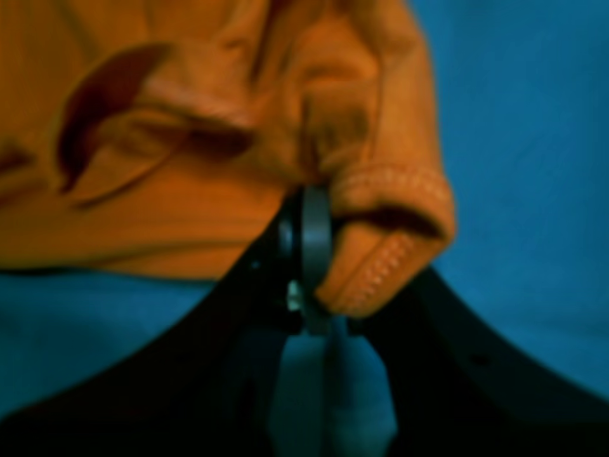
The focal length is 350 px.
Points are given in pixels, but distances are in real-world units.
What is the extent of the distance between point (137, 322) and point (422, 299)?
15.7 cm

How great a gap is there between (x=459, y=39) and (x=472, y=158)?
44mm

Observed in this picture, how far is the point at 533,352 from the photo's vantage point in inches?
4.50

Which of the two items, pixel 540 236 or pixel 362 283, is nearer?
pixel 362 283

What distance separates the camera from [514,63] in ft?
0.38

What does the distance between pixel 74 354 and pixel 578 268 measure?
246 millimetres

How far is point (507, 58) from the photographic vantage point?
11.7cm

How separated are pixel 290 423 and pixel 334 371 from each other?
0.04 metres

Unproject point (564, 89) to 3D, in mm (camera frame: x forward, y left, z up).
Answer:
(109, -87, 47)

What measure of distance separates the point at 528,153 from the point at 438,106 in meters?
0.04

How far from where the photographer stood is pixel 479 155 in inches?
4.77

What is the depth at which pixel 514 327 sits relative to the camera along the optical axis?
0.12 meters

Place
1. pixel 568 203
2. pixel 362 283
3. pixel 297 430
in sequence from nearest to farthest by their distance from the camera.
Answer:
pixel 362 283 < pixel 568 203 < pixel 297 430

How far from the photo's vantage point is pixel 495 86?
0.12 m

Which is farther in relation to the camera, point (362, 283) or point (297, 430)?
point (297, 430)

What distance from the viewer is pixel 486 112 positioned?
0.12 metres

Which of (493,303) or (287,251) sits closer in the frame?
(287,251)

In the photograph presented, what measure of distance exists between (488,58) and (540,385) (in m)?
0.12

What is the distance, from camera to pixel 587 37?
0.11 metres

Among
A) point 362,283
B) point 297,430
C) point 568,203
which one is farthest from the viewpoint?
point 297,430

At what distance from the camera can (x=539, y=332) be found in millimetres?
113

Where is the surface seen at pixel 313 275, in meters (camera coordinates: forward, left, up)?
(0.088, -0.002, -0.012)

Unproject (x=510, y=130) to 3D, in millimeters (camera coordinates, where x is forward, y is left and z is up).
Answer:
(116, -73, 34)
